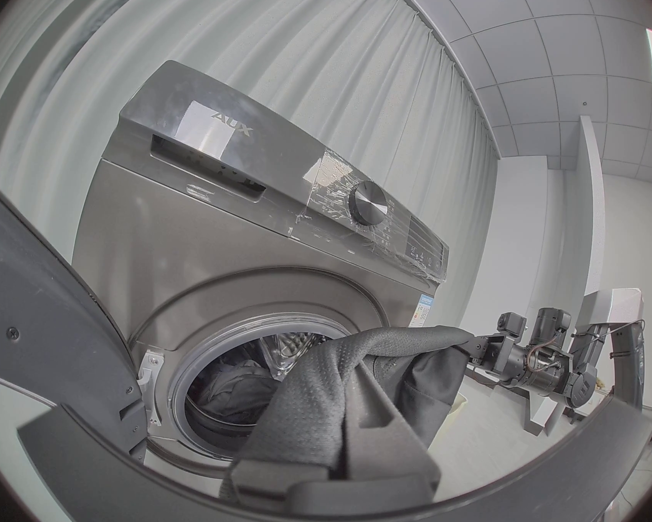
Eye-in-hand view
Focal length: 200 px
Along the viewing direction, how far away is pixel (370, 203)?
I'd say 247 millimetres.
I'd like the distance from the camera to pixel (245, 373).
The camera is 431 millimetres from pixel (245, 373).
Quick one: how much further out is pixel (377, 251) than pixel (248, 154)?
About 117 millimetres.
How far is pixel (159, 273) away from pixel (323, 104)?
Straight line: 922 millimetres.
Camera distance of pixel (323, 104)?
Estimated at 733 millimetres.
